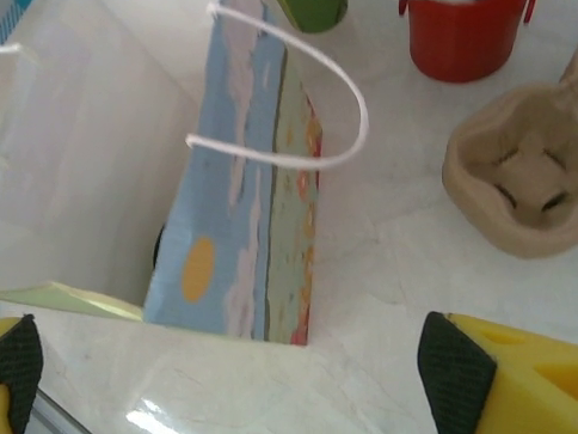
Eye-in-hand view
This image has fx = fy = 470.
From the wrist camera's view, if the gripper slides right, is it moving away from or toward the brown pulp cup carrier at pixel (524, 166)? Answer: toward
If the gripper visits the brown pulp cup carrier at pixel (524, 166) and then comes home, is the outward part of the trip rightward as seen from the wrist camera? Answer: yes
